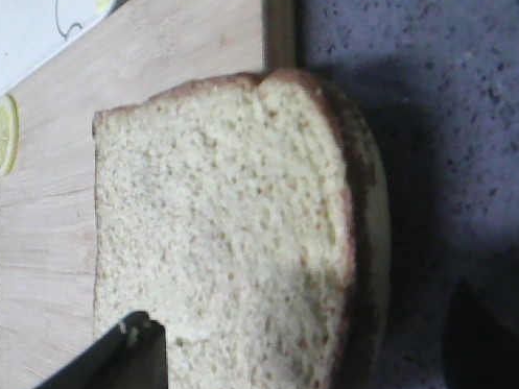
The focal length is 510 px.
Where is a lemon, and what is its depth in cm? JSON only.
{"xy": [4, 130], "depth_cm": 37.7}
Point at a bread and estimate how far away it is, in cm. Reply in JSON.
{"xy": [243, 209], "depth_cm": 15.2}
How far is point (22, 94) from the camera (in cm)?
36.1
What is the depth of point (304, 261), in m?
0.135
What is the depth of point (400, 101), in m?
0.155
